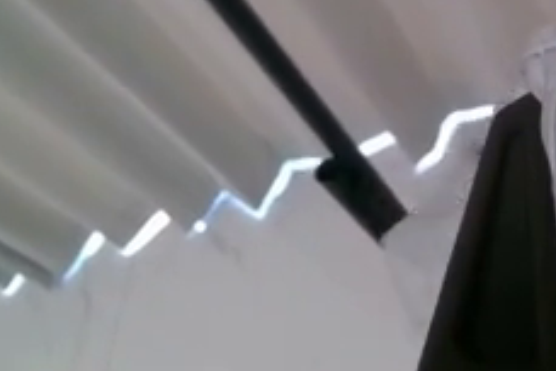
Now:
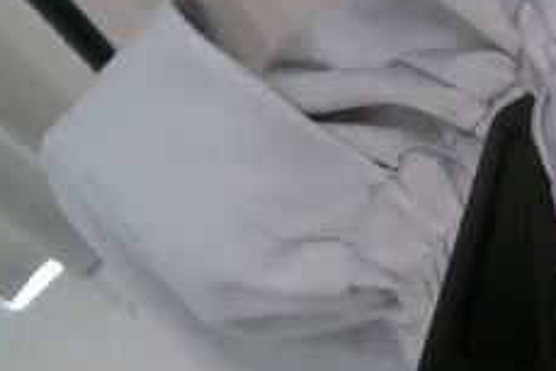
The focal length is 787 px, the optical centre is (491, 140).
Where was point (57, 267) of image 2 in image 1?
[165, 219]
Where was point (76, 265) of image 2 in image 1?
[182, 218]
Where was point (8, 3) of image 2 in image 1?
out of view
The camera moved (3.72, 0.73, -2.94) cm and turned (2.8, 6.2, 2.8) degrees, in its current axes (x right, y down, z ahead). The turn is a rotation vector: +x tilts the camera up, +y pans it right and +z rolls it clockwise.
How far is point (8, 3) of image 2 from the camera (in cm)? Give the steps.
Same point in image 1: out of view, so can't triangulate
Estimated depth ≈ 120.4 cm
